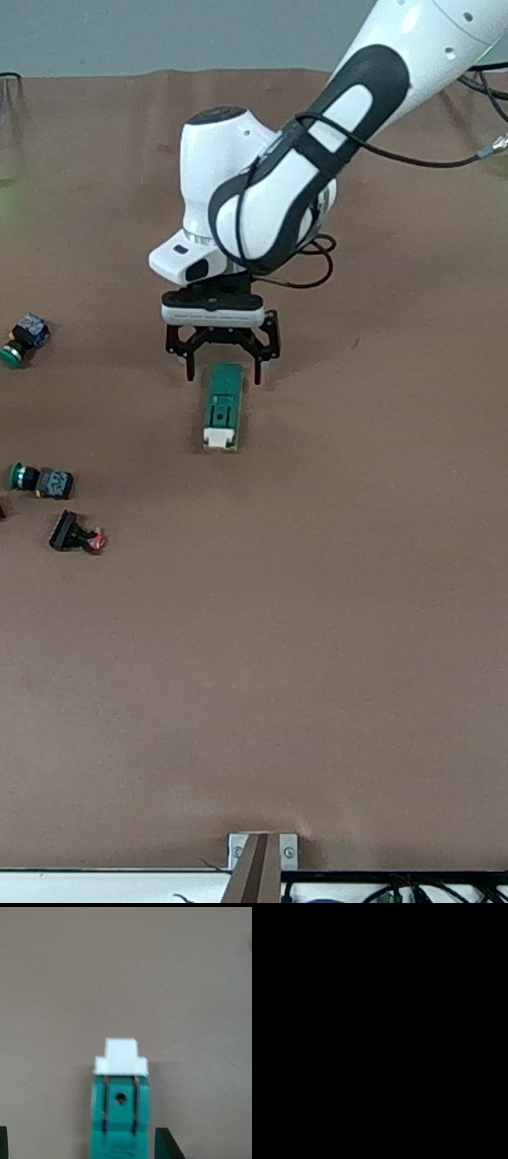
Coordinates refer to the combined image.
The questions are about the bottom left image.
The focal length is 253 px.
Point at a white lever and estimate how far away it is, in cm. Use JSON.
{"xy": [121, 1058], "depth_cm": 18.7}
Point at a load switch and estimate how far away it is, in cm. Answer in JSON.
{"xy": [120, 1149], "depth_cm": 18.3}
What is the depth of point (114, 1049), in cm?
18.9
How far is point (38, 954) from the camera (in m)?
0.274
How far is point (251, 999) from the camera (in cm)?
24.9
